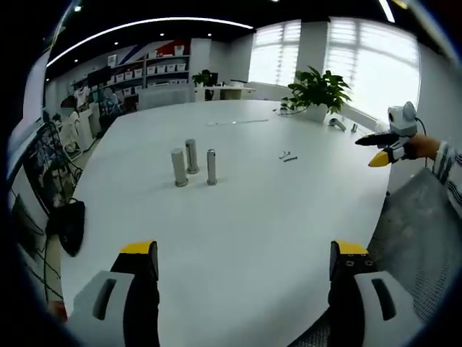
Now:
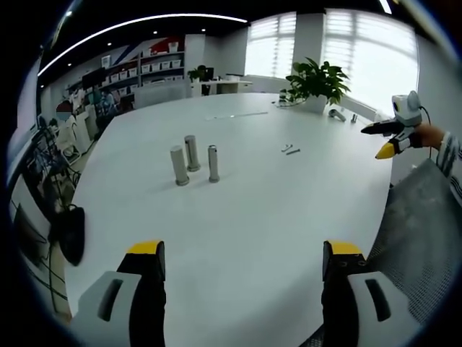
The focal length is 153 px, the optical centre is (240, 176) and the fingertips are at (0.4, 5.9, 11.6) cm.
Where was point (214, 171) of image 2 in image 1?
[212, 174]
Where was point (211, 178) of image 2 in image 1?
[209, 181]
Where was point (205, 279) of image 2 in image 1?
[199, 279]
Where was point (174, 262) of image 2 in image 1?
[170, 261]
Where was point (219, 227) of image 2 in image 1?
[215, 228]
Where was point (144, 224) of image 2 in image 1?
[142, 223]
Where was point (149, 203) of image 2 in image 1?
[147, 203]
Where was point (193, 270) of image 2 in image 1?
[188, 270]
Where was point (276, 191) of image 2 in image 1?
[273, 196]
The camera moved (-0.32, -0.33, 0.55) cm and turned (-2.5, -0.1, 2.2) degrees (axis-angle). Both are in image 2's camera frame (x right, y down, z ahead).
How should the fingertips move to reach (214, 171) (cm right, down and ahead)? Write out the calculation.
Same point in image 1: (212, 174)
Lens distortion: small
Corrected for the turn = (212, 174) rotated by (2.5, 0.1, -2.2) degrees = (212, 168)
Shift in y = 168 − 171 = -3 px, too small to triangulate
Depth ≈ 24.3 cm
Right of the camera = (x − centre x) × depth ÷ focal length = (214 − 240) × 24.3 ÷ 153 = -4.1 cm
Down from the camera = (y − centre y) × depth ÷ focal length = (171 − 176) × 24.3 ÷ 153 = -0.8 cm
From the fingertips = (right, down, depth) − fingertips = (-4.1, -0.8, 24.3) − (0.4, 5.9, 11.6) = (-4.5, -6.7, 12.7) cm
If I closed now, would that point be between the fingertips? no
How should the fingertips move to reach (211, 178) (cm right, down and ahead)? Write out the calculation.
Same point in image 1: (209, 181)
Lens distortion: small
Corrected for the turn = (209, 181) rotated by (2.5, 0.1, -2.2) degrees = (209, 176)
Shift in x = 209 − 211 = -2 px, too small to triangulate
Depth ≈ 25.3 cm
Right of the camera ≈ -4.9 cm
Down from the camera ≈ 0.2 cm
From the fingertips = (right, down, depth) − fingertips = (-4.9, 0.2, 25.3) − (0.4, 5.9, 11.6) = (-5.3, -5.7, 13.7) cm
If I closed now, would that point be between the fingertips? no
